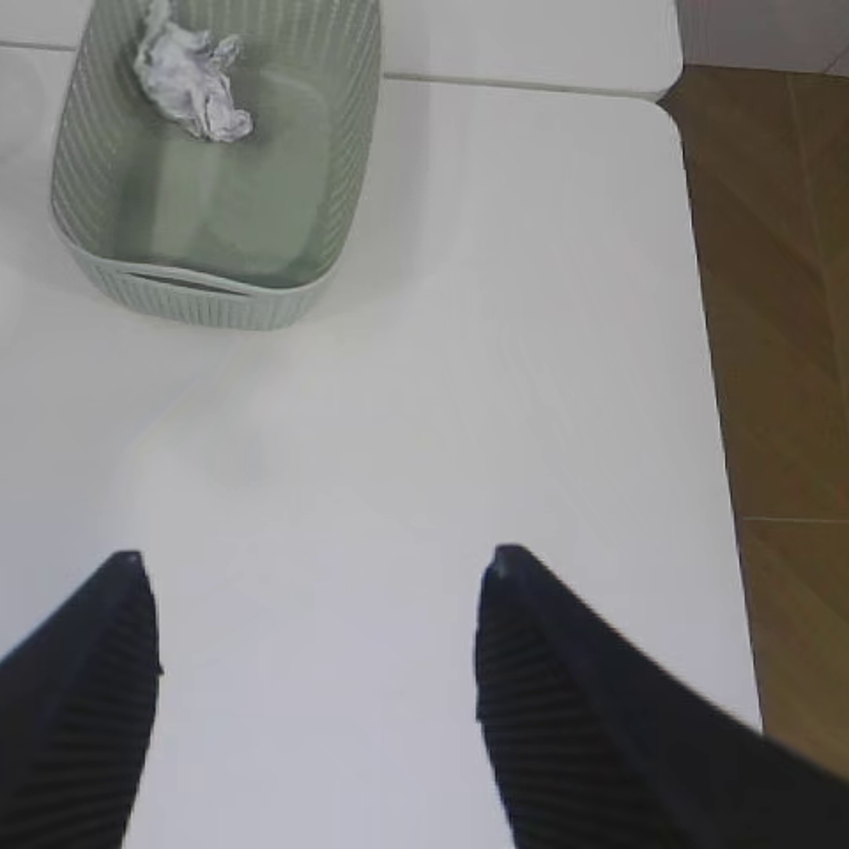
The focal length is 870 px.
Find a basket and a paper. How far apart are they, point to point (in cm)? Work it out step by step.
Basket: at (195, 230), depth ≈ 52.1 cm
Paper: at (179, 66), depth ≈ 48.9 cm
Offset in the image plane ≈ 8.6 cm
Depth offset = 52.1 - 48.9 = 3.2 cm
Straight-line distance = √(offset in the image plane² + depth offset²) = √(8.6² + 3.2²) = 9.2 cm
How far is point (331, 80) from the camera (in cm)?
54.4
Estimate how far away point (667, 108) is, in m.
1.415
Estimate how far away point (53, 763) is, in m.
0.076
